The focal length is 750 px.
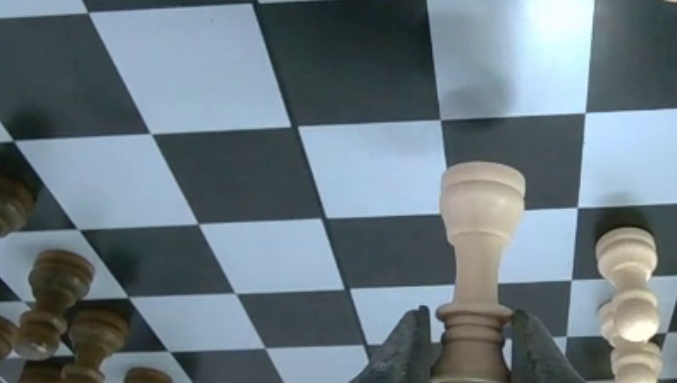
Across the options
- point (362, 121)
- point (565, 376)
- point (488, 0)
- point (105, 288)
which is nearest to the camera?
point (565, 376)

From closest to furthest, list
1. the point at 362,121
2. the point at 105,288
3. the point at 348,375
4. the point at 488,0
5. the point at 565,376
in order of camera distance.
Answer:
the point at 565,376, the point at 488,0, the point at 362,121, the point at 105,288, the point at 348,375

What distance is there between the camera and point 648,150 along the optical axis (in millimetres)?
162

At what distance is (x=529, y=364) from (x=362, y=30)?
7.5 cm

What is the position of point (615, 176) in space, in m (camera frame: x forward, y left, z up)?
(0.170, -0.066, 0.004)

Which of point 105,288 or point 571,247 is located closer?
point 571,247

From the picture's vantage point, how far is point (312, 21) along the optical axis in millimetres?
148

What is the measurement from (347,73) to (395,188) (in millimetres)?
36

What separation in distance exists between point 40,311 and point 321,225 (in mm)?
75

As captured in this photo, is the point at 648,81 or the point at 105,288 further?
the point at 105,288

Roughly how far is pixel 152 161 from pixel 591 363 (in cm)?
15.0

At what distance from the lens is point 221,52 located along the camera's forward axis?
0.16m

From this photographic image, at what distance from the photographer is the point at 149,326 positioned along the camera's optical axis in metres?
0.24

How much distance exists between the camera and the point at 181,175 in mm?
186

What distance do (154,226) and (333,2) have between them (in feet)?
0.28

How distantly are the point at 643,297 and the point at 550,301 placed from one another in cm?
4.2

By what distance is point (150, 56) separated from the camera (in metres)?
0.16

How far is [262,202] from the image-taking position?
19.0 centimetres

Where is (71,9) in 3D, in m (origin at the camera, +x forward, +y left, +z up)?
(0.154, 0.049, 0.034)

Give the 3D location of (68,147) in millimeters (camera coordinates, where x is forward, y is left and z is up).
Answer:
(183, 60, 10)

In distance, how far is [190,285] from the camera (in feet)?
0.72

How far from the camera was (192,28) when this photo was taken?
0.15m

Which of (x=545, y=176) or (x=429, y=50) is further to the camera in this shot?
(x=545, y=176)
